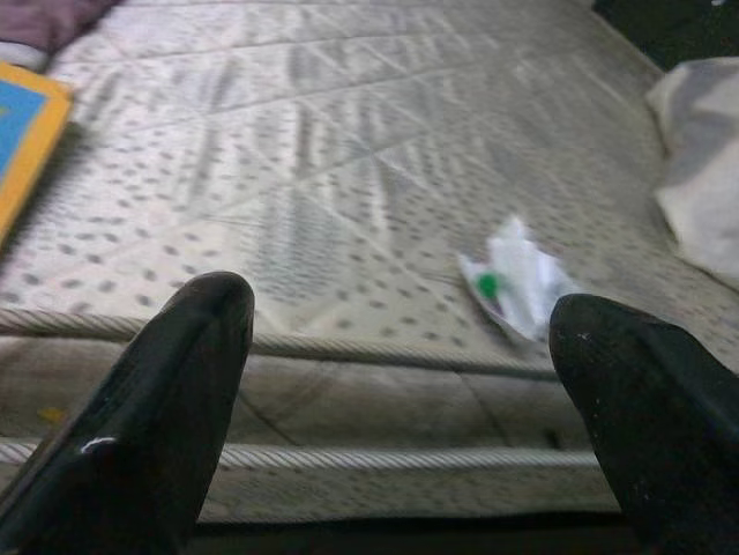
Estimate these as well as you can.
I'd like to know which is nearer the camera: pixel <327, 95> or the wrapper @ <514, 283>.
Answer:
the wrapper @ <514, 283>
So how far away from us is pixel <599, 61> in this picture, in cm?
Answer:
roughly 104.3 cm
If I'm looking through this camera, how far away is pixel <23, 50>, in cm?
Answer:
roughly 34.3 cm
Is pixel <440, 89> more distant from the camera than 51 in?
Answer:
no
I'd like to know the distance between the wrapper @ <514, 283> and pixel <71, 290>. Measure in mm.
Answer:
roughly 263 mm
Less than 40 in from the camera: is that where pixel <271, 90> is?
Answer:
yes
